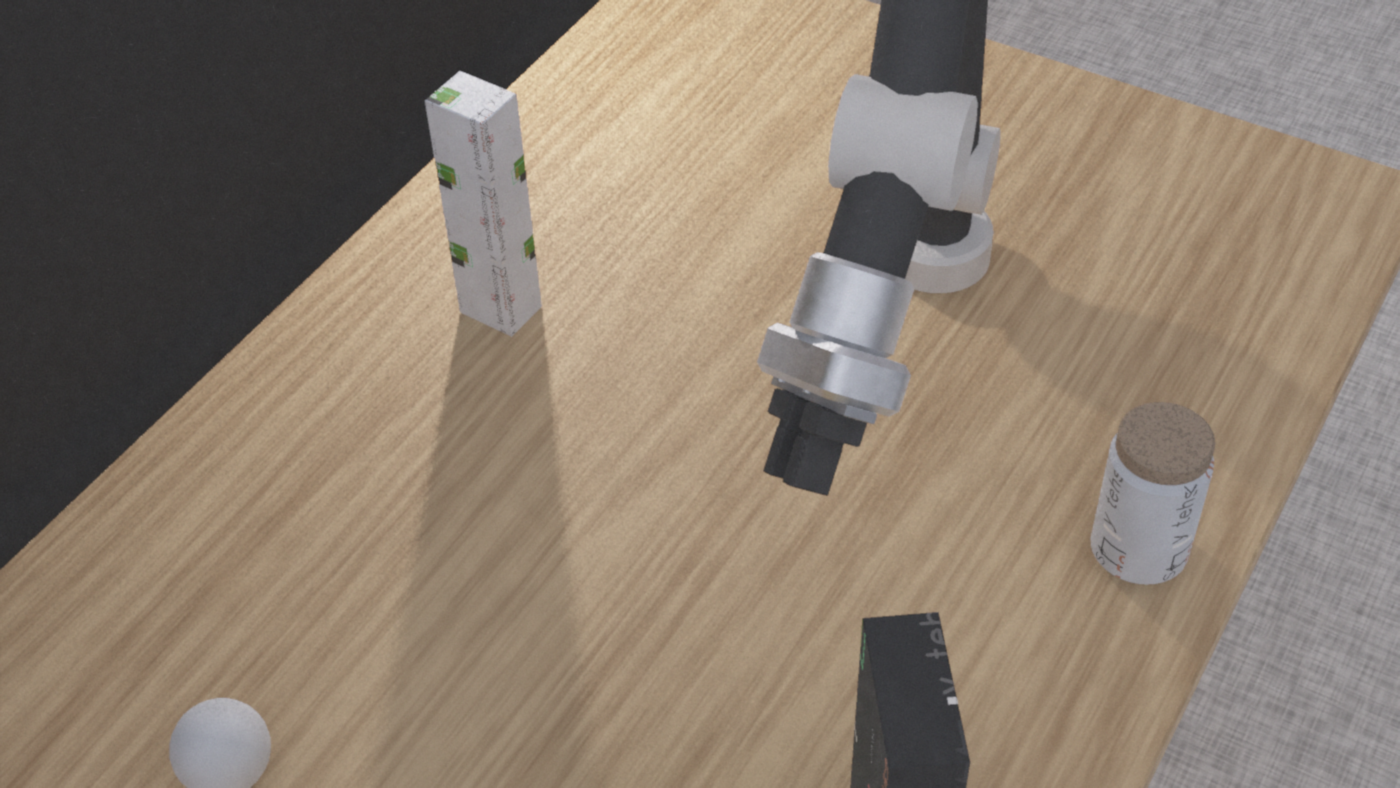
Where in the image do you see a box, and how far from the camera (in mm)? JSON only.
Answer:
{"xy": [485, 201], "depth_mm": 1232}

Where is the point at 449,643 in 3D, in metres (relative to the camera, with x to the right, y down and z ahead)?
(-0.156, 0.155, 1.141)

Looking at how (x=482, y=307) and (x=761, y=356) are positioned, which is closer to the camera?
(x=761, y=356)

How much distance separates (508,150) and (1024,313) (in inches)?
15.40

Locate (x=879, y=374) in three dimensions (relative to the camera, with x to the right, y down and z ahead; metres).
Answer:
(0.093, -0.010, 0.951)

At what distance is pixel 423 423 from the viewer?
126.7cm

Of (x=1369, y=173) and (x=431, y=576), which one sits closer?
(x=431, y=576)

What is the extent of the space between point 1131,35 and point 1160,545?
5.868 ft

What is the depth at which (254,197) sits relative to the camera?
1338 mm

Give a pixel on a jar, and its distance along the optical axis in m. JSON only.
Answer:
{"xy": [1153, 492], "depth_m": 1.091}

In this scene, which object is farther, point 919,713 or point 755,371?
point 755,371

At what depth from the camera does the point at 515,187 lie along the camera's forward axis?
1.245 m

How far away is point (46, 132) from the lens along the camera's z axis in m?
1.133

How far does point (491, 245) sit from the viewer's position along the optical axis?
49.68 inches

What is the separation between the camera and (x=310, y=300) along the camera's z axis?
4.438 feet

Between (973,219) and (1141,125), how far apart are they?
215mm

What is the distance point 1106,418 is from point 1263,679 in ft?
2.756

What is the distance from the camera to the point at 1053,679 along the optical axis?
3.652 feet

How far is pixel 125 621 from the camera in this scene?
115.8 centimetres
